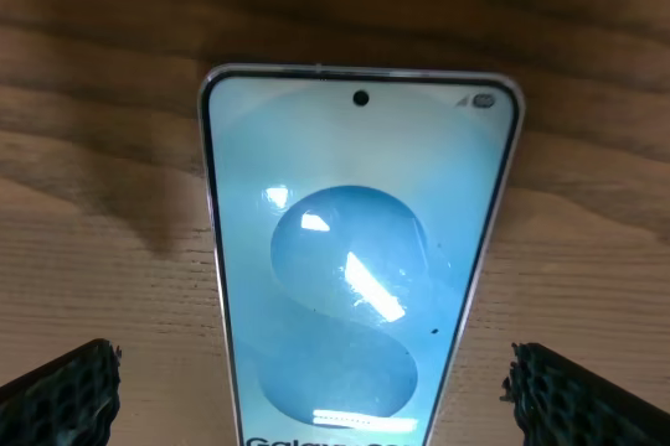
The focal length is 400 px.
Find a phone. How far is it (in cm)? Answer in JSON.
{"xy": [357, 154], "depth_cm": 9.1}
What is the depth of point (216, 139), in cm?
9.1
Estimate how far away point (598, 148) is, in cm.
9.9
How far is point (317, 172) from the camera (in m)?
0.094
